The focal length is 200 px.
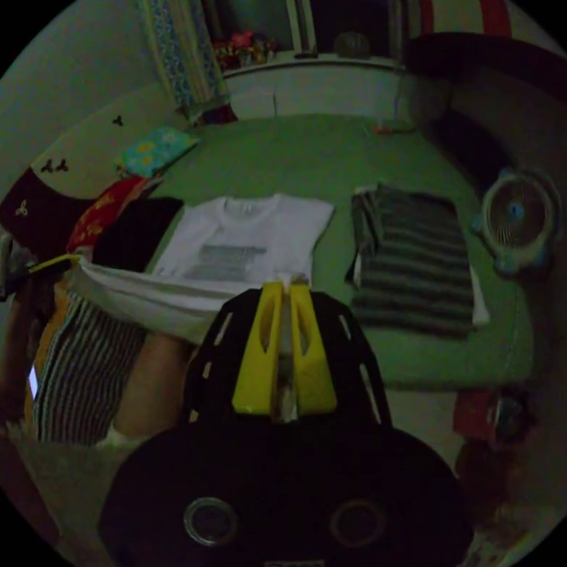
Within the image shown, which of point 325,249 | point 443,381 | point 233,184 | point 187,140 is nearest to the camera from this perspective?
point 443,381

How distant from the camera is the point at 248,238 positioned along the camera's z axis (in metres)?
0.701

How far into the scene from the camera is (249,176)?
96.8 centimetres

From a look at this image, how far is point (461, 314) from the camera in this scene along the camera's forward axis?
1.219ft

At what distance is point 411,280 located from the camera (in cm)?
40.3

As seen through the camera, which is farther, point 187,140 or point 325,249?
point 187,140

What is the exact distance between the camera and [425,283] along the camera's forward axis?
39.7cm

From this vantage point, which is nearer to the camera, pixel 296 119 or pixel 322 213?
pixel 322 213

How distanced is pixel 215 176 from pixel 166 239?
1.619 ft

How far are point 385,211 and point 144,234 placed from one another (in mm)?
974

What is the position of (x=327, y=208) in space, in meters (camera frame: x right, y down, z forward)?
(0.157, -0.273, 0.704)

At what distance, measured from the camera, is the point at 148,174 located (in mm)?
1206

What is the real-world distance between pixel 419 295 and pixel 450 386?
27.1 centimetres

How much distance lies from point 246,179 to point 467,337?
1.112 m

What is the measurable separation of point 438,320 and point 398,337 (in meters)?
0.110

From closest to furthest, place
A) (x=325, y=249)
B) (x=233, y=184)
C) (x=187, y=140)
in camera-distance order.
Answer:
(x=325, y=249)
(x=233, y=184)
(x=187, y=140)

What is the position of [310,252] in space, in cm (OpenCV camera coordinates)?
(8.2, -9.7, 61.6)

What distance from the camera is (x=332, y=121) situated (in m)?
1.379

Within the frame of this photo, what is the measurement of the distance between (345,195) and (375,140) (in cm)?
76.0

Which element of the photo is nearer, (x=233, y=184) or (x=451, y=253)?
(x=451, y=253)

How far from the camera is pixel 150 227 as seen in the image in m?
0.828

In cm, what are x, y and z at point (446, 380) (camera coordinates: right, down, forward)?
(41.1, 24.1, 37.6)

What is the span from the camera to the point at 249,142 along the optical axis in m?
1.283
